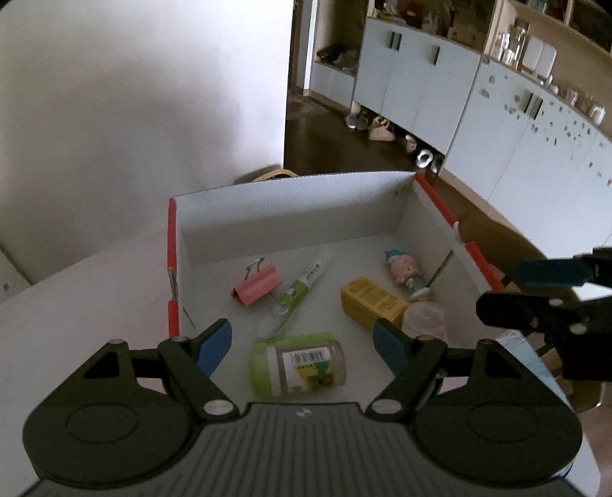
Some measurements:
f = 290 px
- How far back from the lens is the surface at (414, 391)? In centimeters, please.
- I'd say 6.1 centimeters.
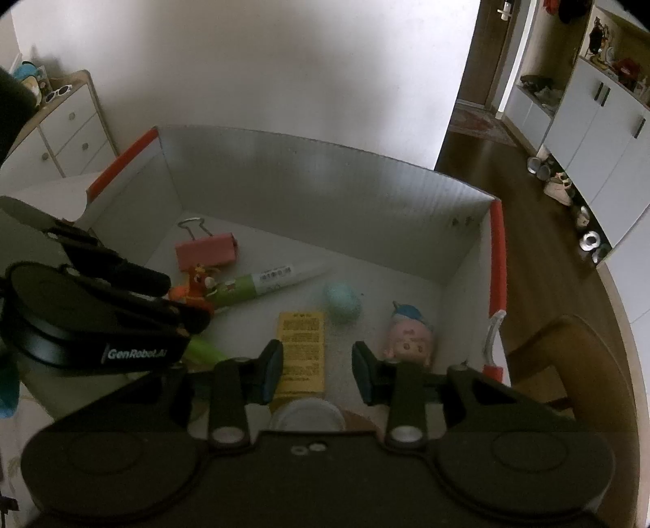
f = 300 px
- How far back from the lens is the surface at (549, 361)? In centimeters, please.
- I'd say 24.4 centimeters.
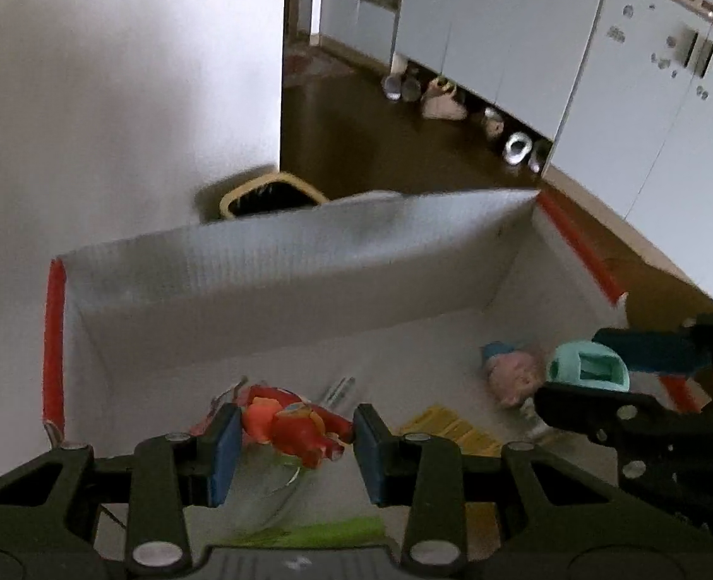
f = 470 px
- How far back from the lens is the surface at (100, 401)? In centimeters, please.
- I'd say 21.2 centimeters.
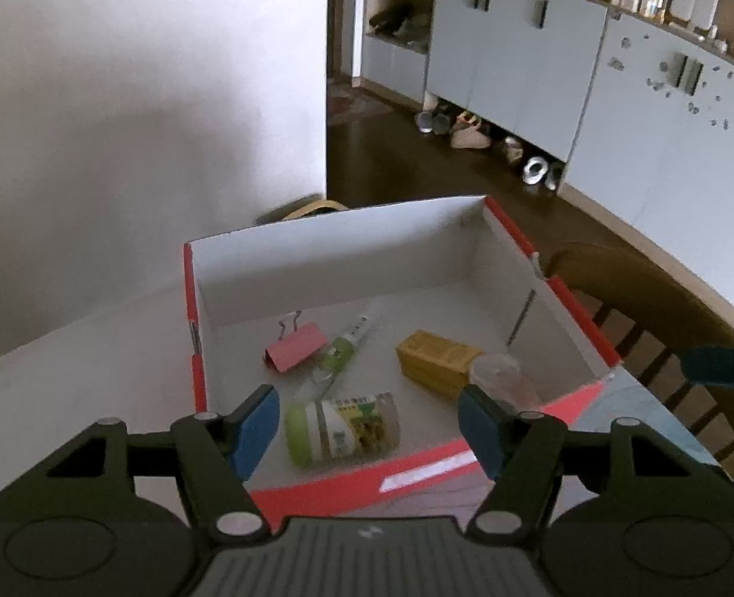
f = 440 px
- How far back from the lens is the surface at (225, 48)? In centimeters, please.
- I'd say 86.2 centimeters.
